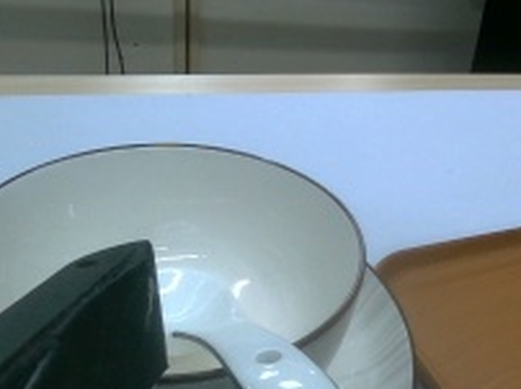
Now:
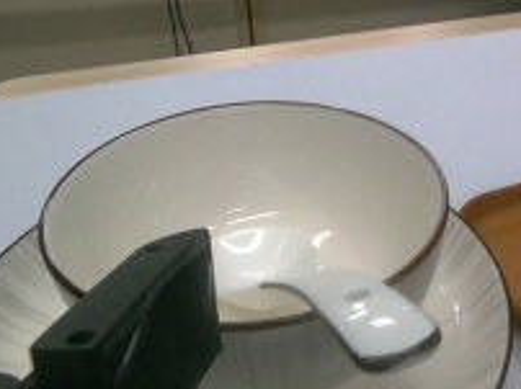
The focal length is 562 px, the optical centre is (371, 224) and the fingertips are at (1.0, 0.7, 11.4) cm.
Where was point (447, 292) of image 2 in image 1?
[357, 347]
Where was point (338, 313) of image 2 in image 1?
[248, 374]
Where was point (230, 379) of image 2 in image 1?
out of view
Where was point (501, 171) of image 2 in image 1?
[418, 229]
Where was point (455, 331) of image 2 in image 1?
[360, 387]
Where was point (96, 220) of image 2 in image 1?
[4, 248]
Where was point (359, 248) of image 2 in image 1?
[276, 302]
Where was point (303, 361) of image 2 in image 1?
out of view
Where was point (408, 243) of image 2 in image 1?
[323, 303]
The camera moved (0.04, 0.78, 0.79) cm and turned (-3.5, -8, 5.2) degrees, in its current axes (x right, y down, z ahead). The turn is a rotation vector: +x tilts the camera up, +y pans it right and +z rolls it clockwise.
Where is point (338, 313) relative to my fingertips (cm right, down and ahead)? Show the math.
Same point in image 1: (248, 374)
Lens distortion: small
Corrected for the turn = (248, 374) rotated by (3.5, 8, -5.2) degrees = (341, 342)
Parallax in y = 342 - 313 = 29 px
Pixels from centre = 342 - 224 = 118 px
Depth = (focal length * move down - pixels from centre * move ahead) / parallax = (562 * 0.78 - 118 * 0.79) / 29 = (438.36 - 93.22) / 29 = 345.14 / 29 = 11.9 cm
Right of the camera = (x - centre x) * depth / focal length = (338 - 371) * 11.9 / 562 = -0.7 cm
Down from the camera = (y - centre y) * depth / focal length = (313 - 224) * 11.9 / 562 = 1.9 cm
Offset = (right, down, depth) - fingertips = (-0.7, 1.9, 11.9) - (1.0, 0.7, 11.4) = (-1.7, 1.2, 0.5) cm
Between the fingers? maybe
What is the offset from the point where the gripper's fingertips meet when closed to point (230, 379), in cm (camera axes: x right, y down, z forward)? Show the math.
Same point in image 1: out of view, so can't triangulate
Depth by eye: about 14.0 cm
Right of the camera = (x - centre x) * depth / focal length = (230 - 371) * 14.0 / 562 = -3.5 cm
Down from the camera = (y - centre y) * depth / focal length = (379 - 224) * 14.0 / 562 = 3.9 cm
Offset = (right, down, depth) - fingertips = (-3.5, 3.9, 14.0) - (1.0, 0.7, 11.4) = (-4.5, 3.2, 2.6) cm
Between the fingers? no
